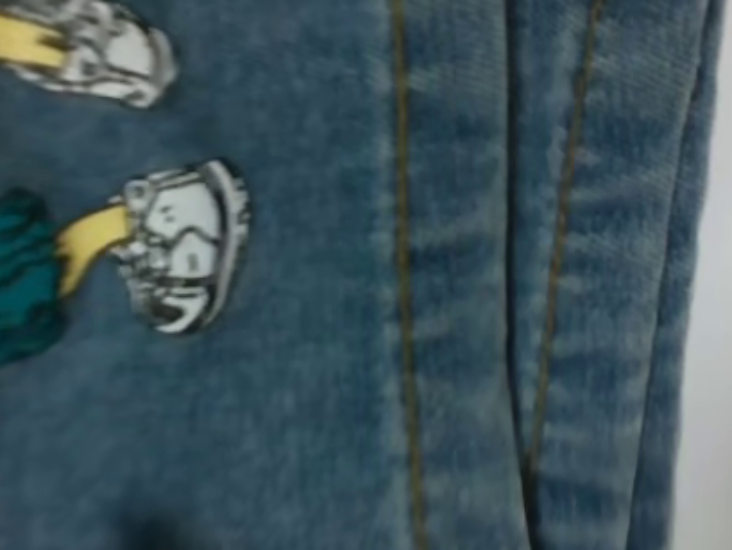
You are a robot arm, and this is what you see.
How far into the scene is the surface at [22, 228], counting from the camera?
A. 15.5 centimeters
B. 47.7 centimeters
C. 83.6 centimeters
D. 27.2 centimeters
A.
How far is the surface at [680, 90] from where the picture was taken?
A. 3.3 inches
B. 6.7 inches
B.
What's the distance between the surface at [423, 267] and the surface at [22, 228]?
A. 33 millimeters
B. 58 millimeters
B.
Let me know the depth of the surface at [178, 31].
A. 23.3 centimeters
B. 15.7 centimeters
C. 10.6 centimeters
B.
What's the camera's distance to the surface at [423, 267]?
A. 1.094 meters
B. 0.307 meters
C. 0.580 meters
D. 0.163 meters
D.
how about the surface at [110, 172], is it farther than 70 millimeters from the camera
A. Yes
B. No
A.
